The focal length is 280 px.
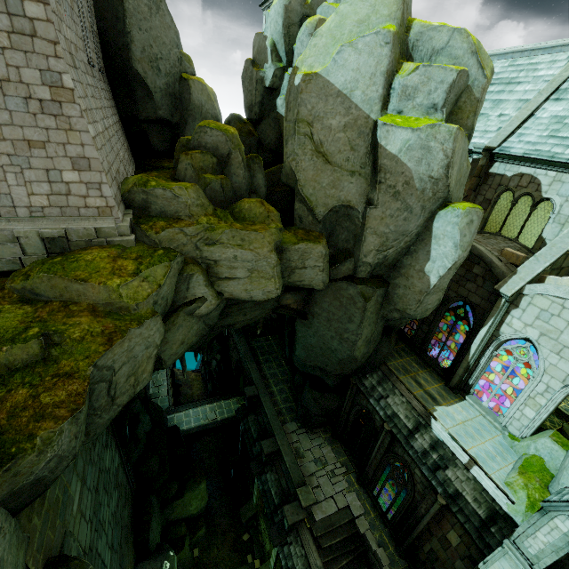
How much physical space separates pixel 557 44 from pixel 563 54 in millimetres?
825

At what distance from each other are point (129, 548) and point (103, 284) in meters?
14.8

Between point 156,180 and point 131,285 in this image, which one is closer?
point 131,285

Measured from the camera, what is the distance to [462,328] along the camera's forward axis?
105 ft

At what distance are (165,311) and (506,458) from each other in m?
15.5

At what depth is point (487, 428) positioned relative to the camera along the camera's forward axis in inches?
538

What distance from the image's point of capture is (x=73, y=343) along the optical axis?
642 centimetres

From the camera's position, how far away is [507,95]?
680 inches

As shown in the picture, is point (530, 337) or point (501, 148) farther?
point (501, 148)

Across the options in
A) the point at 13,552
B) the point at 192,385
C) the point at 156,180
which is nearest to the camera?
the point at 13,552

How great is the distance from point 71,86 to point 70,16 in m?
3.44

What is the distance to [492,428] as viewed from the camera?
13711mm

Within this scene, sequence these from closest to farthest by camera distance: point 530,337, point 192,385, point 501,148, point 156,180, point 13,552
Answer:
point 13,552 → point 156,180 → point 530,337 → point 501,148 → point 192,385

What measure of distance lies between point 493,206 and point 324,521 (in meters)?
20.3

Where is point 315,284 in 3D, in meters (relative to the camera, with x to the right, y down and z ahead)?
(1.40, -0.02, 12.95)

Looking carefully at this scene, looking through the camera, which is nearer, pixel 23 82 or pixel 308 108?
pixel 23 82

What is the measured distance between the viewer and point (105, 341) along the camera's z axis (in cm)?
676

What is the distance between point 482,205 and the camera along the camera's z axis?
16734 mm

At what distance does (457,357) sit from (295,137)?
46.0 ft

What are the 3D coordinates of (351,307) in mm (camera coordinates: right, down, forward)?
(3091, 1044, 13102)

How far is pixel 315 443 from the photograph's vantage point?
65.2 feet

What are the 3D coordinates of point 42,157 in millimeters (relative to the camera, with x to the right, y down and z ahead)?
(-6992, -3656, 8211)

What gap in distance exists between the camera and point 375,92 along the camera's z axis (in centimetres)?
1055
